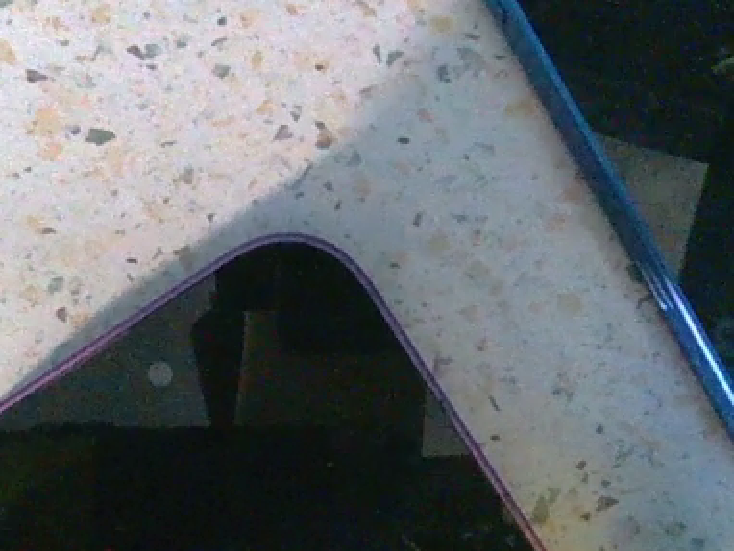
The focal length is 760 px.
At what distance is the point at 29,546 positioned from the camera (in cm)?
9.7

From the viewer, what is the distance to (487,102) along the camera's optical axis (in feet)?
0.35

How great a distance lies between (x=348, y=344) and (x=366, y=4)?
47 mm

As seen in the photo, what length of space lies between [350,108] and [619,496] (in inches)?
2.64

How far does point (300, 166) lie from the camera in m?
0.10

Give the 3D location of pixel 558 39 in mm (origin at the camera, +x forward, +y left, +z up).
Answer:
(100, -25, 30)

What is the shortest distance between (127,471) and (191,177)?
41mm

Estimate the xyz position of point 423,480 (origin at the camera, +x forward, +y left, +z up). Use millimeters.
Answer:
(102, -8, -28)

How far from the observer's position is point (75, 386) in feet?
0.32

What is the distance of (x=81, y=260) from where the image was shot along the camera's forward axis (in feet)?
0.33

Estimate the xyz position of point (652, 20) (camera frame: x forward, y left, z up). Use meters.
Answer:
(0.101, -0.037, 0.033)

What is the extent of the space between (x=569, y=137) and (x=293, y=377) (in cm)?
4.9

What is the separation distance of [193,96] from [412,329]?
0.04 m

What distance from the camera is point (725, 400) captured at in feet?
0.34

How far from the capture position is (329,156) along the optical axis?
0.10 metres

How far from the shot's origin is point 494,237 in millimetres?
107

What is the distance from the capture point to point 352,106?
4.16 inches

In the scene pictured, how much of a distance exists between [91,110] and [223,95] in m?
0.02
